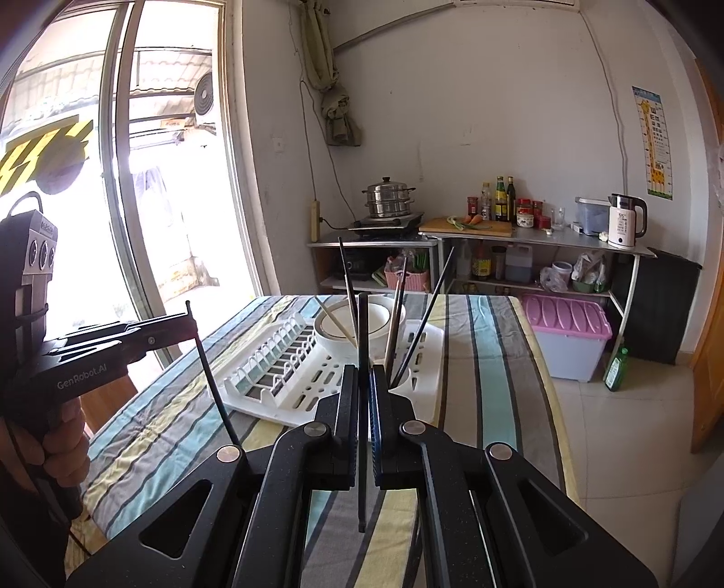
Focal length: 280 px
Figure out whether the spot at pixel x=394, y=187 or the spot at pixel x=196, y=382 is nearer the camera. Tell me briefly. That's the spot at pixel x=196, y=382.
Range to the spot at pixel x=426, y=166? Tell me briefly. Estimated at 1.48m.
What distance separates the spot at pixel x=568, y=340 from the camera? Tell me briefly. Somewhere near 1.00m.
